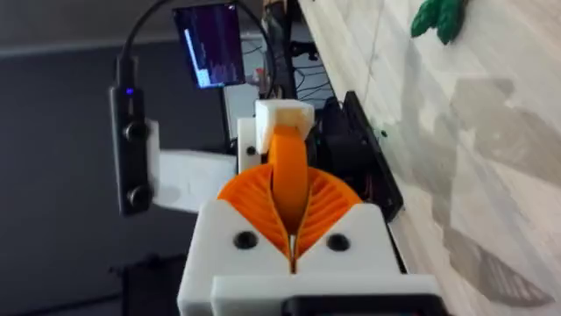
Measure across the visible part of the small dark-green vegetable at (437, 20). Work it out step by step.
Actual size ≈ 3.9 cm
Endpoints: (413, 18), (462, 23)
Apparent size = √((462 - 413)² + (23 - 18)²) = 49 px
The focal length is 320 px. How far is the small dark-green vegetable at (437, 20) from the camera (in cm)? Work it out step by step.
Distance from the camera = focal length · actual size / apparent size = 320 · 3.9 / 49 = 25.5 cm
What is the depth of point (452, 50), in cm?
27.5
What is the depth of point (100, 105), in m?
2.58
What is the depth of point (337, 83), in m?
0.58
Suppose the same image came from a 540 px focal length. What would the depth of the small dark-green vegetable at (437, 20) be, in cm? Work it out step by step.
Distance from the camera = focal length · actual size / apparent size = 540 · 3.9 / 49 = 43.0 cm
